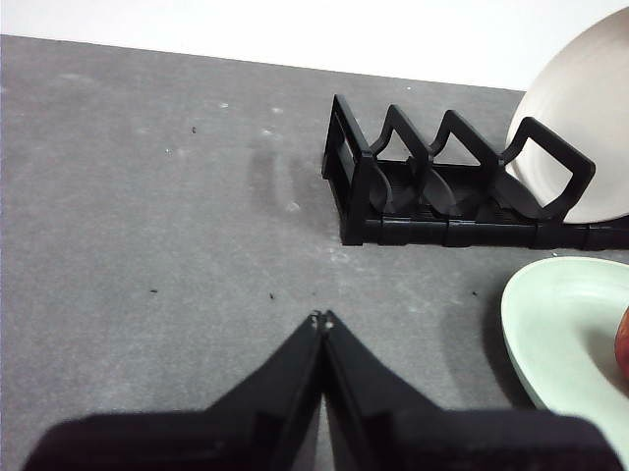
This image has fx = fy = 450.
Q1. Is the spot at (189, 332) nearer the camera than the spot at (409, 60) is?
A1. yes

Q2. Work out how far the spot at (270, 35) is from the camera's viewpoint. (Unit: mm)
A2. 678 millimetres

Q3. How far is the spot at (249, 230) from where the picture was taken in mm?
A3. 344 millimetres

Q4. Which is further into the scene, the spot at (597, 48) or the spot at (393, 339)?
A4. the spot at (597, 48)

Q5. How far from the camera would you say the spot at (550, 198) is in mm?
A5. 400 millimetres

